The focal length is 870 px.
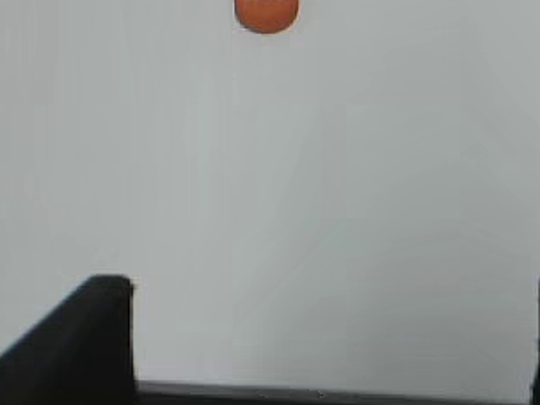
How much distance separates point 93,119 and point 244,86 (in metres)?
0.07

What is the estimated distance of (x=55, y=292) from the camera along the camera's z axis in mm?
347

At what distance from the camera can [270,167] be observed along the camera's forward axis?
1.202ft

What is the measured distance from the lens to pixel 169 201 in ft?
1.19

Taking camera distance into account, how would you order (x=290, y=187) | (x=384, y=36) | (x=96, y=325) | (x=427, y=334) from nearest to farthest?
(x=96, y=325) → (x=427, y=334) → (x=290, y=187) → (x=384, y=36)

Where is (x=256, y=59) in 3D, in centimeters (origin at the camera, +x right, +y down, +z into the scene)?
(-0.6, -6.4, 39.0)

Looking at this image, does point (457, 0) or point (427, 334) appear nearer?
point (427, 334)

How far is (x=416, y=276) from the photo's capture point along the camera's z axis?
13.53 inches

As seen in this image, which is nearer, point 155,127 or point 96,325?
point 96,325

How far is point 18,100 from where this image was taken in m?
0.39

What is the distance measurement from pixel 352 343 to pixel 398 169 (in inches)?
3.04

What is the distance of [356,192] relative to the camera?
0.36m

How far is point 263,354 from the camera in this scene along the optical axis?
0.33m

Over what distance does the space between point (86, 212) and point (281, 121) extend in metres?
0.09

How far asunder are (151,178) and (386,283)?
10.6cm

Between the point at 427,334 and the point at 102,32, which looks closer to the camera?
the point at 427,334

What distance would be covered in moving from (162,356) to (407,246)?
4.09 inches

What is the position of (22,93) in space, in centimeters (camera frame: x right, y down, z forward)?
(-10.6, -4.7, 38.6)

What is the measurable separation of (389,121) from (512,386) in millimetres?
121

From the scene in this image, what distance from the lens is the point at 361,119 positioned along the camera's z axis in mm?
375

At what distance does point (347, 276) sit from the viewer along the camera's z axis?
13.58 inches

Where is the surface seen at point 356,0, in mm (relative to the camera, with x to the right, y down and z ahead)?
(40, -94, 402)

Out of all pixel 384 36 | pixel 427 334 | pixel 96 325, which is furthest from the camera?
pixel 384 36
